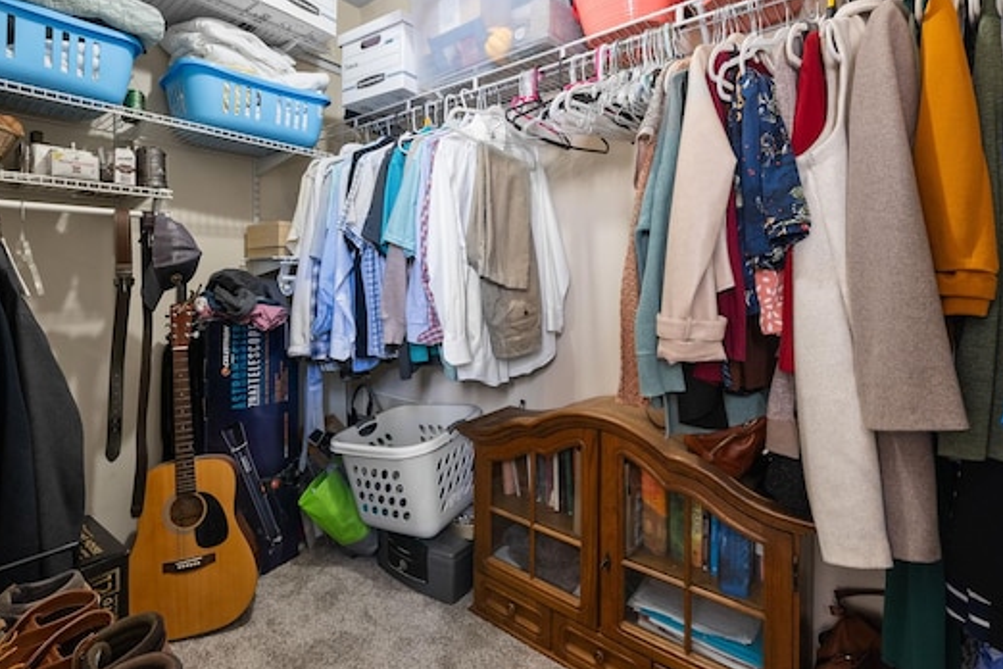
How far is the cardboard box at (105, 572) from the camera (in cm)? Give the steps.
Edge pixels: (85, 515), (124, 615)
Actual size ≈ 28.0 cm
Size in pixels = √((124 − 85)² + (615 − 515)²) = 107 px
Focal length ≈ 510 px
Depth = focal length × actual size / size in pixels = 510 × 28.0 / 107 = 133.5 cm
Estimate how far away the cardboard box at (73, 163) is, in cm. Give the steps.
Edge pixels: (38, 160), (100, 167)
Actual size ≈ 18.6 cm
Size in pixels = √((100 − 38)² + (167 − 160)²) = 62 px
Depth = focal length × actual size / size in pixels = 510 × 18.6 / 62 = 153.0 cm
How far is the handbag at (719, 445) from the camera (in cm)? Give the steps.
Edge pixels: (683, 443), (767, 424)
Actual size ≈ 18.8 cm
Size in pixels = √((767 − 683)² + (443 − 424)²) = 86 px
Depth = focal length × actual size / size in pixels = 510 × 18.8 / 86 = 111.5 cm
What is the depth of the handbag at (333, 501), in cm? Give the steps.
Edge pixels: (318, 475), (353, 545)
Actual size ≈ 28.9 cm
Size in pixels = √((353 − 318)² + (545 − 475)²) = 78 px
Depth = focal length × actual size / size in pixels = 510 × 28.9 / 78 = 189.0 cm
